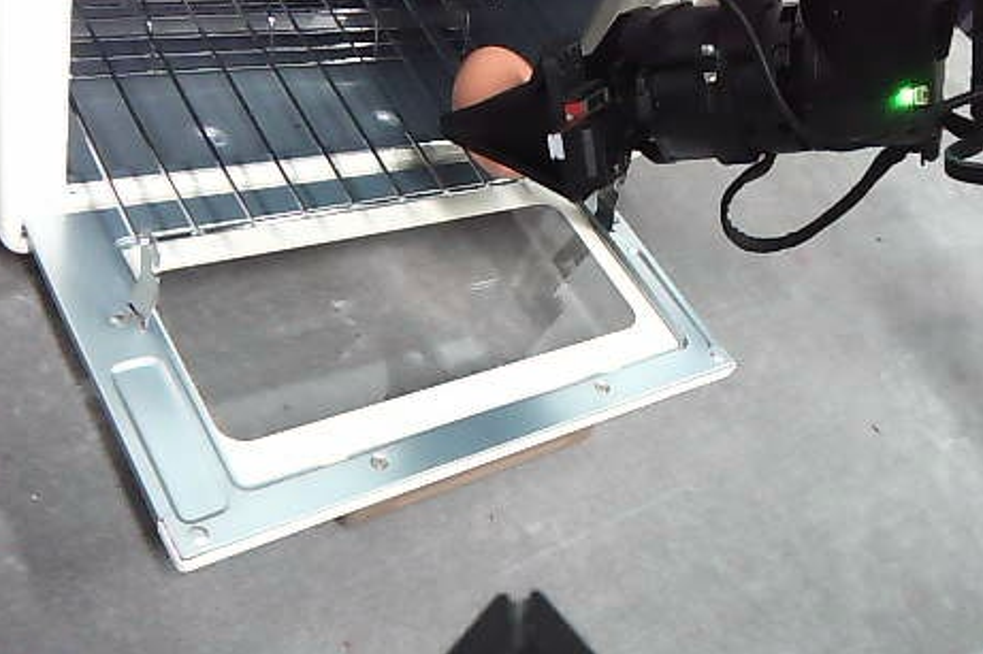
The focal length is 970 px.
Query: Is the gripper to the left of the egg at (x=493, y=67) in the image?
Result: No
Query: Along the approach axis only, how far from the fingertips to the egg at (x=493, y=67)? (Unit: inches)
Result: About 15.1 in.
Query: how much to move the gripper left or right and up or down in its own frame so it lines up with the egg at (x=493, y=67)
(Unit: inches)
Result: Left 0.6 in, then up 2.1 in.
